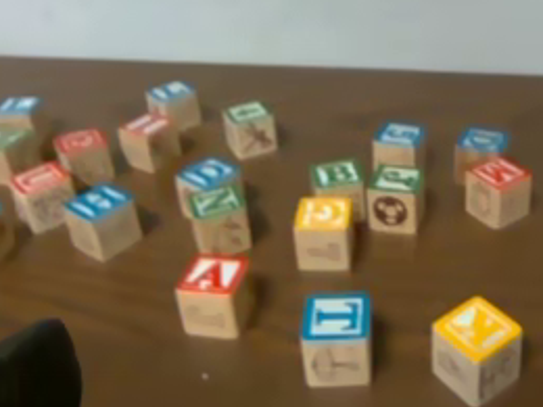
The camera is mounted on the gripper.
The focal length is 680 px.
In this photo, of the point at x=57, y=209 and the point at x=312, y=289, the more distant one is the point at x=57, y=209.
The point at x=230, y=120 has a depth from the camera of 20 inches.
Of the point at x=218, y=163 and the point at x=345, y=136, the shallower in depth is the point at x=218, y=163.
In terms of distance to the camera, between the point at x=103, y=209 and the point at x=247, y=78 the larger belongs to the point at x=247, y=78.
